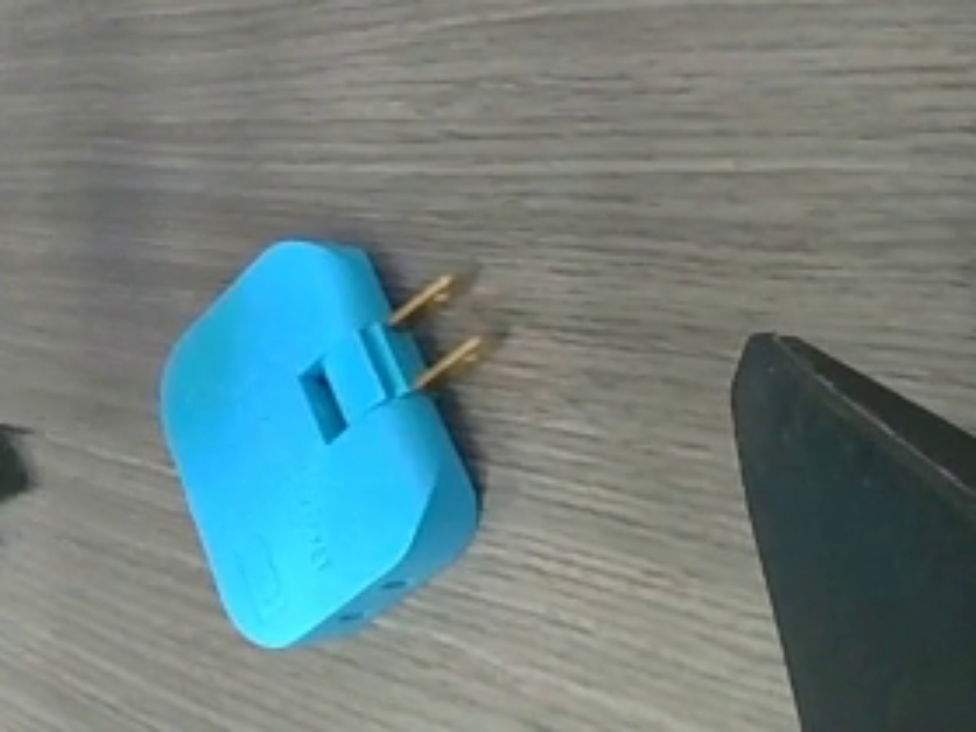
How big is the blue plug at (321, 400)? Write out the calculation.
Actual span ≈ 6.9 cm
Endpoints: (321, 246), (321, 639)
Span in the image = 639 - 246 = 393 px
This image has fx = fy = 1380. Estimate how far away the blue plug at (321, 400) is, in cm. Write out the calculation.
Distance from the camera = focal length * actual span / span in the image = 1380 * 6.9 / 393 = 24.2 cm
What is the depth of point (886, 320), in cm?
18.9
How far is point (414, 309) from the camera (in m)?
0.242
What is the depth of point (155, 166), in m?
0.313
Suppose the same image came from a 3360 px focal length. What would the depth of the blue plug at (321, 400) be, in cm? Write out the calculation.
Distance from the camera = focal length * actual span / span in the image = 3360 * 6.9 / 393 = 59.0 cm
